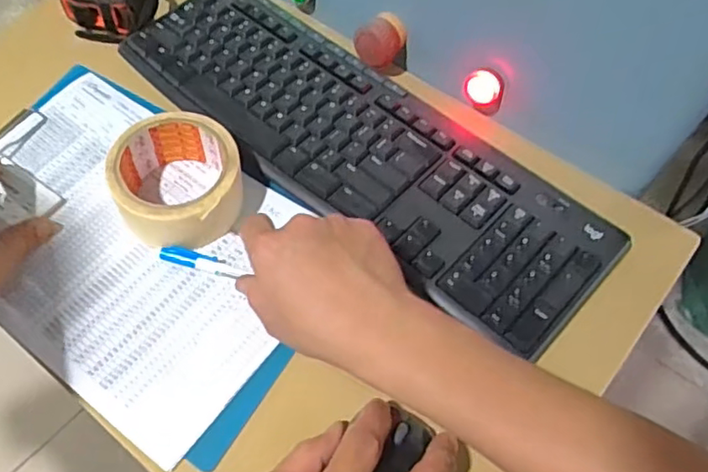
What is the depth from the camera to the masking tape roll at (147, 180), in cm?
46.8
